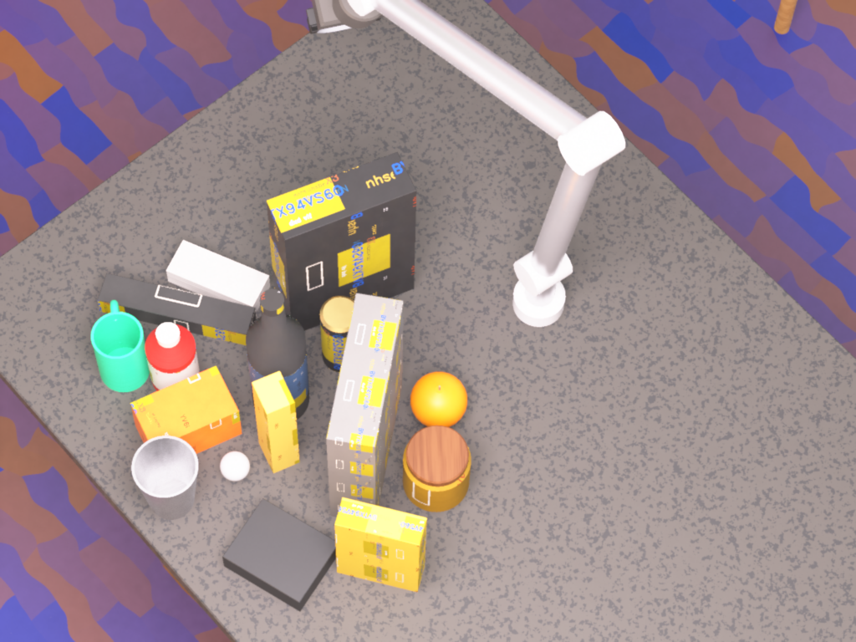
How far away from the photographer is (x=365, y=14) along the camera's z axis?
3.12 metres

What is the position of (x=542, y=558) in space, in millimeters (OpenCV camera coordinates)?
(149, 309, 3194)

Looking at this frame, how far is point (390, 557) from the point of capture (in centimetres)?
307.7

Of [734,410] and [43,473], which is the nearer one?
[734,410]

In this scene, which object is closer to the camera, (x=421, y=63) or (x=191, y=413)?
(x=191, y=413)

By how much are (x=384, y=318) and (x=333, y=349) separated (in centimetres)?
20.7

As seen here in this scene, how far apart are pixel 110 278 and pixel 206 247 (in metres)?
0.15

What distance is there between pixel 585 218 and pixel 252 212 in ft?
1.51

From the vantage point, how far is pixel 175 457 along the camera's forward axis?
317.8cm

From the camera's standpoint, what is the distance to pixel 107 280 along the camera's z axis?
3315mm

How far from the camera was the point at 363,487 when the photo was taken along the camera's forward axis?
10.178 ft

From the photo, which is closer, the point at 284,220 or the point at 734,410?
the point at 284,220

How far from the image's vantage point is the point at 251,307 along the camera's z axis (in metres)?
3.30

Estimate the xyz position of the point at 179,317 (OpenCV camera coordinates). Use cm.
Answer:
(-33.3, -0.5, 329.3)

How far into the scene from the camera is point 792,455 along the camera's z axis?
10.702ft

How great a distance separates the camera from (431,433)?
3.16 metres

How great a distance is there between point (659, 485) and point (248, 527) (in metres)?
0.54
